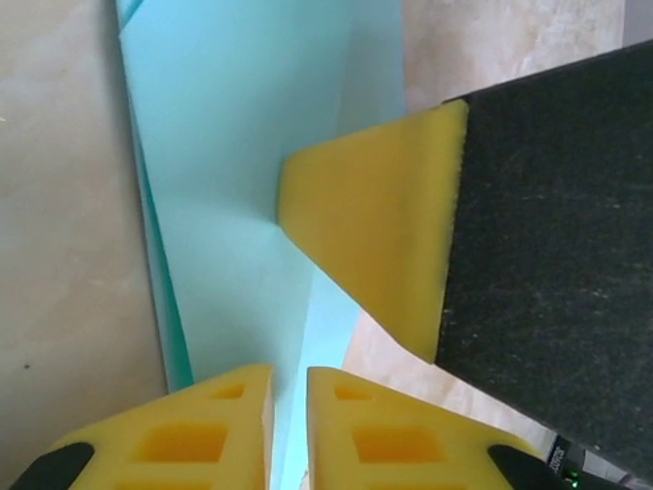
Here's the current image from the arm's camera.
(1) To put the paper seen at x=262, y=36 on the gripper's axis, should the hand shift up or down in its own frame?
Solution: up
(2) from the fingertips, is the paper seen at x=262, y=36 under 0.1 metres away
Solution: yes
